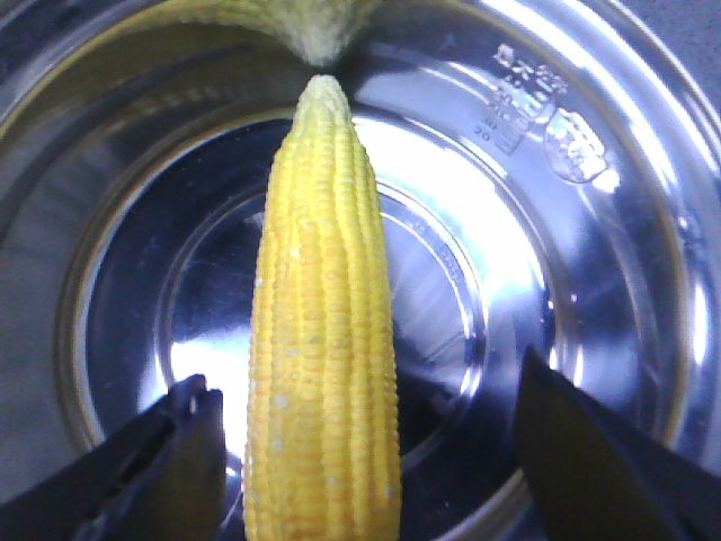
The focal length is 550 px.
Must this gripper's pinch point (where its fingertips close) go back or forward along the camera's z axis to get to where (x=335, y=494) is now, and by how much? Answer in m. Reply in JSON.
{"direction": "forward", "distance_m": 0.038}

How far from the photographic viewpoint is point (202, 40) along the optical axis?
0.616 feet

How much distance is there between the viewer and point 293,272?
183 millimetres

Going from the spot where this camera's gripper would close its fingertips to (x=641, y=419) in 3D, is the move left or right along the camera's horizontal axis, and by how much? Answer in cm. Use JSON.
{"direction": "right", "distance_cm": 8.1}

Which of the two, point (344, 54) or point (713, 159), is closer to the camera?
point (713, 159)

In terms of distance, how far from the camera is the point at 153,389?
218 mm

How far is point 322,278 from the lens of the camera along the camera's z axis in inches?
7.15

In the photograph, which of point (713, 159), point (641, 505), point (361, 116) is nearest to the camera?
point (641, 505)

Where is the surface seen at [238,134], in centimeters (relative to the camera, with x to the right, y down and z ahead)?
(-5.0, -5.1, 23.3)

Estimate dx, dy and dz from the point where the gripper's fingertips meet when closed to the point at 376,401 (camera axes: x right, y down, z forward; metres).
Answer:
(0.003, 0.013, 0.056)

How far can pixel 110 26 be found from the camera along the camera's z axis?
0.165m

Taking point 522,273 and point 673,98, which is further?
point 522,273

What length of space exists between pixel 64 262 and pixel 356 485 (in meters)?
0.131

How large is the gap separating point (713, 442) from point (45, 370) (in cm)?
20.6

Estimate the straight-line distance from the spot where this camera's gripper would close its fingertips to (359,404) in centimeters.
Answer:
5.3

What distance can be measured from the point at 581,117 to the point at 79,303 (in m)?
0.191

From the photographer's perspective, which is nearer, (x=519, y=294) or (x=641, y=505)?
(x=641, y=505)

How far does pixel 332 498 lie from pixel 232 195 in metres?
0.135

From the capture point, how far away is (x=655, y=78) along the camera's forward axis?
0.162 meters

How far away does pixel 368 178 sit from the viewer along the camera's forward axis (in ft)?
0.668

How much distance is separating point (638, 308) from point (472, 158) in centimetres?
8.9

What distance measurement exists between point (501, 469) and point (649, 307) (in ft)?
0.265

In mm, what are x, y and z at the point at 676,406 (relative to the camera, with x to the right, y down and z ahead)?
(89, 41, 155)

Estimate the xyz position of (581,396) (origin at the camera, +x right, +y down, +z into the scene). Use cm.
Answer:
(3.9, 2.4, 9.7)

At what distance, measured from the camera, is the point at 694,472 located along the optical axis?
0.074 meters

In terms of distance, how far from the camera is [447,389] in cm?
22.6

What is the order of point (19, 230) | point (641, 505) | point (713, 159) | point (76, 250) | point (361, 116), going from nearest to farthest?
1. point (641, 505)
2. point (713, 159)
3. point (19, 230)
4. point (76, 250)
5. point (361, 116)
